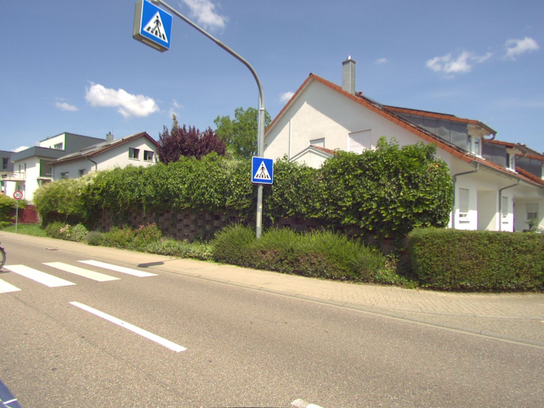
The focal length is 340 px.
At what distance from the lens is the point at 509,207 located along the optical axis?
18.1 meters

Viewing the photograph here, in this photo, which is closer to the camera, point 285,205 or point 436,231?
point 436,231

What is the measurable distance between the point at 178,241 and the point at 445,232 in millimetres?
9949

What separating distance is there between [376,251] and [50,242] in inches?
656

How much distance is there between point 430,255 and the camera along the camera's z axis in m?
7.16

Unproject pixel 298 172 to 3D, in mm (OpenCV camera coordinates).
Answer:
(745, -893, 9944)

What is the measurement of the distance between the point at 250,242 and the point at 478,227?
225 inches

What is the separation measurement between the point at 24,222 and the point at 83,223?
13107 mm

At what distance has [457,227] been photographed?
25.1ft

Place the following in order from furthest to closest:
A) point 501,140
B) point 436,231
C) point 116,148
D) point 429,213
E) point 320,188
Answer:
1. point 116,148
2. point 501,140
3. point 320,188
4. point 429,213
5. point 436,231

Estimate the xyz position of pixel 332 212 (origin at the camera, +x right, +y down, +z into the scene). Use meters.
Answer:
(1.59, 0.23, 9.12)

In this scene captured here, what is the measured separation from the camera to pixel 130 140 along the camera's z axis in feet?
120

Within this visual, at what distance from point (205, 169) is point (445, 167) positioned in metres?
7.50

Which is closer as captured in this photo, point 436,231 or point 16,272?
point 436,231

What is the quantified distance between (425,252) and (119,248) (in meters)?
12.1

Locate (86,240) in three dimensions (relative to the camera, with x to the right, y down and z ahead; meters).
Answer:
(-8.95, 1.71, 15.88)

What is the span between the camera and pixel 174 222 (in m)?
13.9

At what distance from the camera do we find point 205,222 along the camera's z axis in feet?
41.8

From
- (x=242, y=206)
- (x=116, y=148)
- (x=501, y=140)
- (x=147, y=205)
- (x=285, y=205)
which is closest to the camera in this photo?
(x=285, y=205)

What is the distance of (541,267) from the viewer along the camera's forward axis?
7290 mm

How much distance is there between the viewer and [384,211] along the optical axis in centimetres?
836

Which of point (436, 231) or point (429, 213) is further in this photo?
point (429, 213)

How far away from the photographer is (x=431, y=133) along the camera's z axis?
1312 centimetres
